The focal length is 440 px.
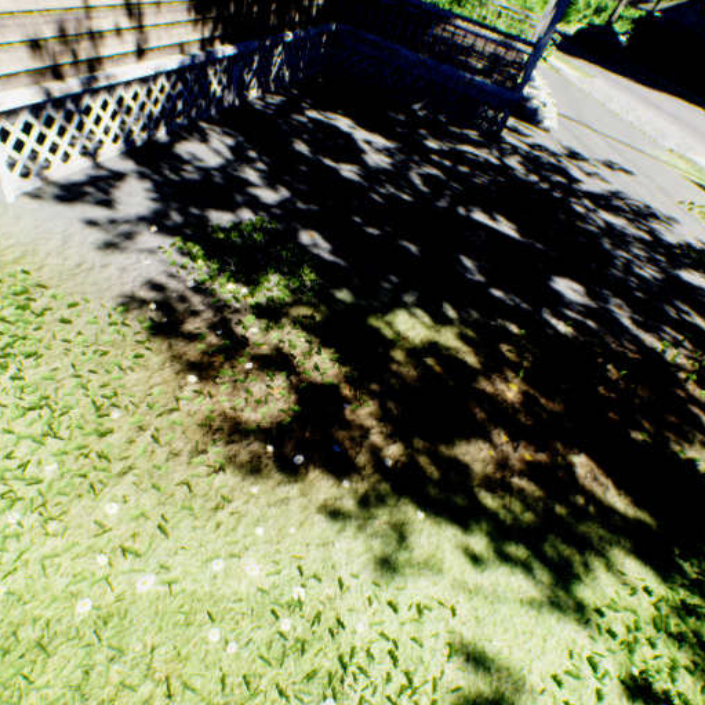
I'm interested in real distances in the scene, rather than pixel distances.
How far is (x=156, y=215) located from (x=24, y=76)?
1.76m

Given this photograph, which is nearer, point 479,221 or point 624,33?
point 479,221

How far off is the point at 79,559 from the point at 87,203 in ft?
13.9

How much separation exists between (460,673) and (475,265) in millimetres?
5341

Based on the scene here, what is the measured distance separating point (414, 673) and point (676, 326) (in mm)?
6987

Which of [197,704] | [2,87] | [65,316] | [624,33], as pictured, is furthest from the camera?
[624,33]

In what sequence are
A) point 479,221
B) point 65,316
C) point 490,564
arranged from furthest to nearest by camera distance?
point 479,221, point 65,316, point 490,564

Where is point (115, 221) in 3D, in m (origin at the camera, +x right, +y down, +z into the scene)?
(-2.80, -1.53, 5.03)

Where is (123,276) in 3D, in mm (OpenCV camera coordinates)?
(-2396, -785, 4449)

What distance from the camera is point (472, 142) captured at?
11.2 meters

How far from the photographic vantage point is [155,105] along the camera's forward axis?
7.55 meters

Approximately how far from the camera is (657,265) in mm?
8968

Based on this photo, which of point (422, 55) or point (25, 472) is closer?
point (25, 472)

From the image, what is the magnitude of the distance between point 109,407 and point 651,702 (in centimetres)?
447

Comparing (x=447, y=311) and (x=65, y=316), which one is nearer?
(x=65, y=316)

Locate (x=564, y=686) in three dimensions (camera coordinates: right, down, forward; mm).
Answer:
(1393, 2216, 2982)

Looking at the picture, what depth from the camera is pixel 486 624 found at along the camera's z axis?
3.16m

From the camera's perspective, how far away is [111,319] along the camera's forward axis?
13.1 feet

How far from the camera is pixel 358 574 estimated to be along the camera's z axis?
3059mm

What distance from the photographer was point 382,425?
4125 millimetres

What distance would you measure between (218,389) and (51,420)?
1283mm

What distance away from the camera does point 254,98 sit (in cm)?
915

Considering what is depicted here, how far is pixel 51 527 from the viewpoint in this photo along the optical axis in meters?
2.69
